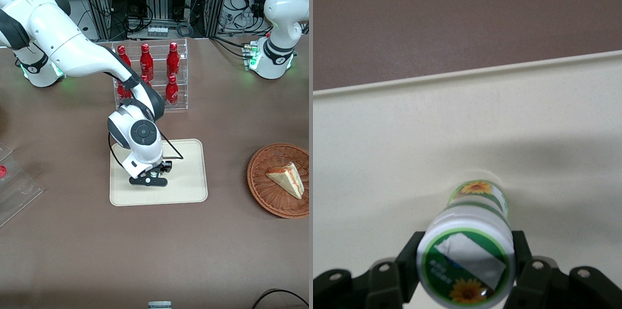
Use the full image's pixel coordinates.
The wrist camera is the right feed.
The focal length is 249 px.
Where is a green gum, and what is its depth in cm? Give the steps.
Pixel: (467, 261)
Endpoints: (418, 244), (513, 244)
Size in the image = 513 − 418 = 95 px
Real size ≈ 4.9 cm
Distance = focal length × real size / size in the image = 249 × 4.9 / 95 = 12.8 cm
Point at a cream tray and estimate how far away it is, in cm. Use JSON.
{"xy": [566, 129], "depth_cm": 20.2}
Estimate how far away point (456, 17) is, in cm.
19.3
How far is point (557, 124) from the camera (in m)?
0.201
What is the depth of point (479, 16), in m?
0.192
